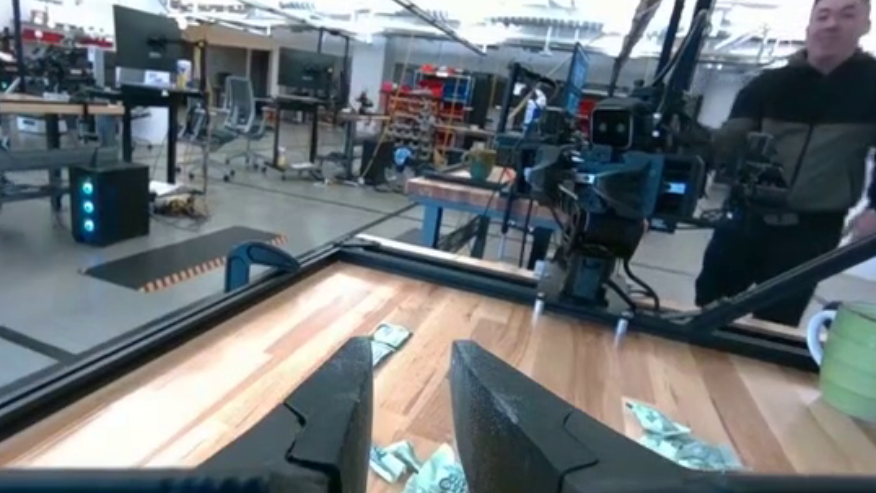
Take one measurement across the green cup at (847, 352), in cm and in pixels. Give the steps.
Physical span ~ 11.5 cm
Edge pixels: (847, 303), (847, 414)
Span in the image = 414 - 303 = 111 px
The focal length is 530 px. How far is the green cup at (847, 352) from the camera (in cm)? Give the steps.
Depth = focal length * physical span / span in the image = 530 * 11.5 / 111 = 54.9 cm
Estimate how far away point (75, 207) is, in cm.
335.7
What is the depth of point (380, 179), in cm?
496.5
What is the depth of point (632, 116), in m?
0.536
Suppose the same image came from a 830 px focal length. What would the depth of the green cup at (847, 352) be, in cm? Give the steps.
Depth = focal length * physical span / span in the image = 830 * 11.5 / 111 = 86.0 cm
